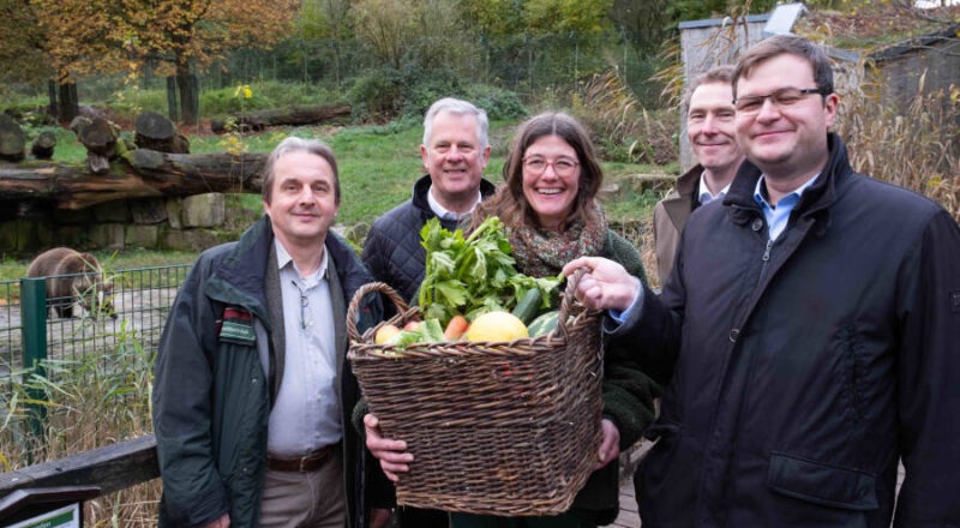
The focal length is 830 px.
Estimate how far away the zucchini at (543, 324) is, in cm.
226.0
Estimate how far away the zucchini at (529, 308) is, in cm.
237.1
